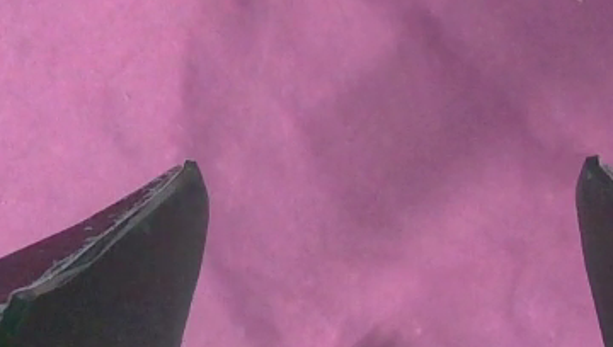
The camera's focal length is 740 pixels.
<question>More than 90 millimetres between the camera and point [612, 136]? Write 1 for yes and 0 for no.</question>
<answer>1</answer>
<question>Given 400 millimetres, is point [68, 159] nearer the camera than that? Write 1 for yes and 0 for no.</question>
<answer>1</answer>
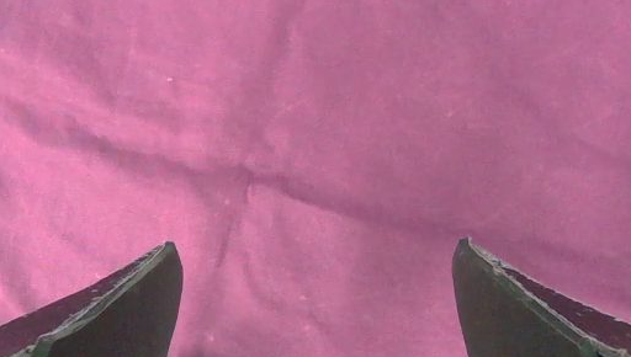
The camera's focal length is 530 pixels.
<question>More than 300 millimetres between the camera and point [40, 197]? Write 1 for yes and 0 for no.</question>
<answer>0</answer>
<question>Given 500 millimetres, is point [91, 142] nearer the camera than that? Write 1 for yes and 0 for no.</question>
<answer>1</answer>
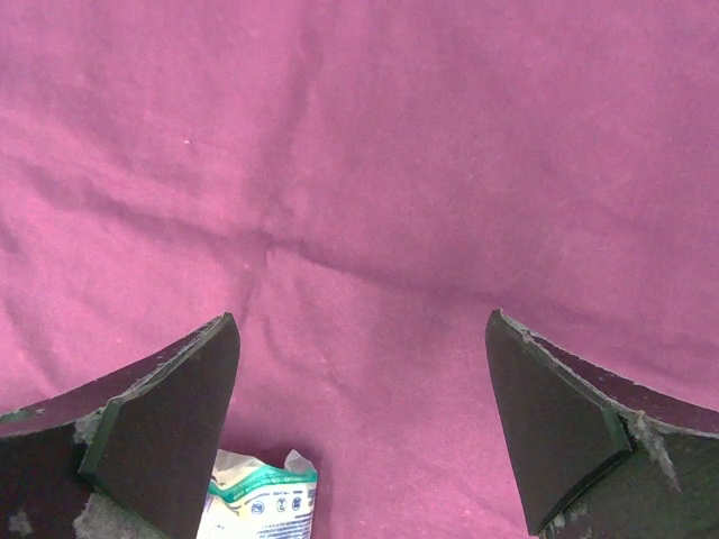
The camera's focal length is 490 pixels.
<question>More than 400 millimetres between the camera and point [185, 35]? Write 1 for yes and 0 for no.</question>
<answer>0</answer>
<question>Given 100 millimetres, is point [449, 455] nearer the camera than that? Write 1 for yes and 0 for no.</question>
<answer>0</answer>
